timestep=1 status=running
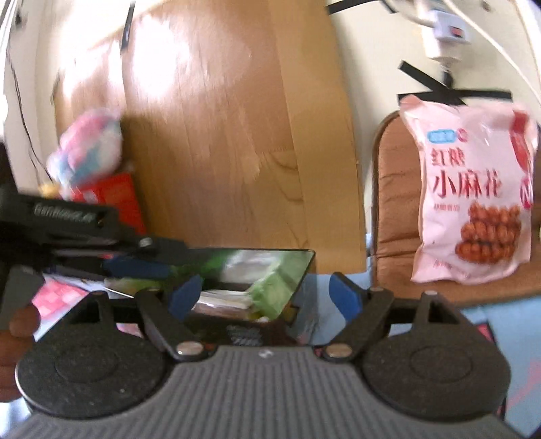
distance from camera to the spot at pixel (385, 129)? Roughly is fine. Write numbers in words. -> twelve inches
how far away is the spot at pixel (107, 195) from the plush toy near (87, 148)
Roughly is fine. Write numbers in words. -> four inches
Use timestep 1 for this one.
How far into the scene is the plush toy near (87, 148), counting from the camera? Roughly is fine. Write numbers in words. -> fourteen inches
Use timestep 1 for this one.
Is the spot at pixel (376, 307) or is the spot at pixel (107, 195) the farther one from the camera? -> the spot at pixel (107, 195)
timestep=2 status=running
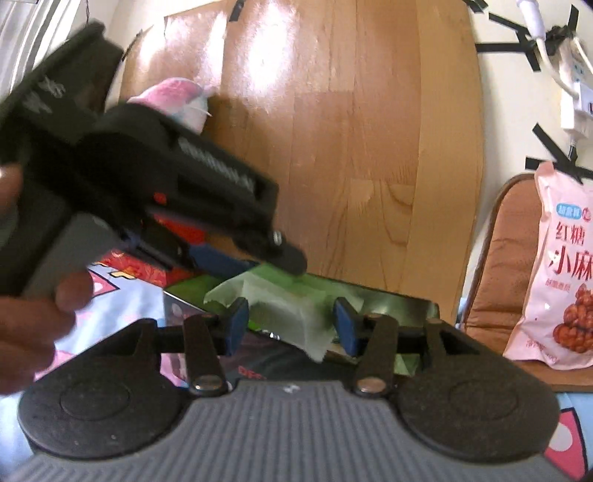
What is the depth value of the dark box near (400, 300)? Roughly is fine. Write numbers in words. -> nine inches
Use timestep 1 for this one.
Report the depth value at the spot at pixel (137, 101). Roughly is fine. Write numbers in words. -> sixteen inches
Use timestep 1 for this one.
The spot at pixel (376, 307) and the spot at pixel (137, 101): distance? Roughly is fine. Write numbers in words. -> twenty inches
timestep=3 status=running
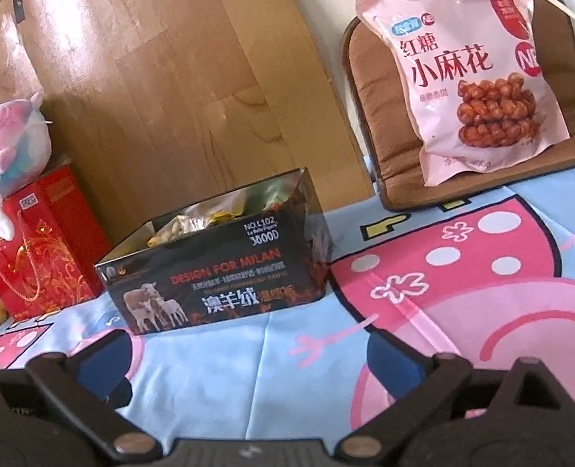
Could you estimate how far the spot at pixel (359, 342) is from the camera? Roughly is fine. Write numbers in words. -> nine inches
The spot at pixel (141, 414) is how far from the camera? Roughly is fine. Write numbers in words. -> nine inches
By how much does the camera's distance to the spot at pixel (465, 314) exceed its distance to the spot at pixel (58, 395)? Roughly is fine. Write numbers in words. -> six inches
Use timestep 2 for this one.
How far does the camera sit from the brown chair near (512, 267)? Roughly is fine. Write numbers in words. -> eleven inches
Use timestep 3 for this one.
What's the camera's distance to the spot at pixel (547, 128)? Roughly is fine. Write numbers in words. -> fifteen inches
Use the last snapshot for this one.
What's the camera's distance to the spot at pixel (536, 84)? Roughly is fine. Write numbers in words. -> fourteen inches
